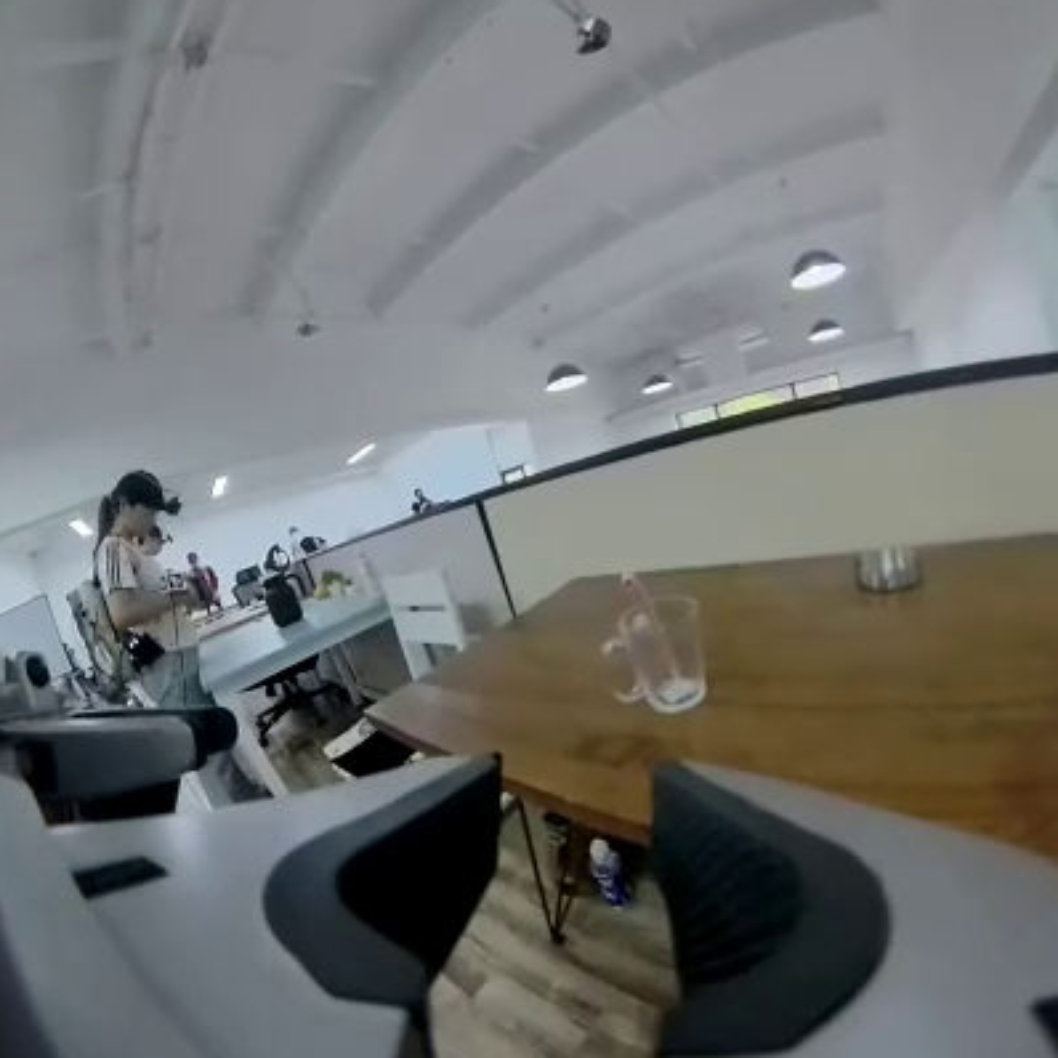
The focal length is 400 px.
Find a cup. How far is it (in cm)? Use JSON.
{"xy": [660, 644], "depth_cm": 36.0}
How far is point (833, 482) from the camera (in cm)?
63.5
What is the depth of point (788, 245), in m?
3.727
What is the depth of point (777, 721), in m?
0.325
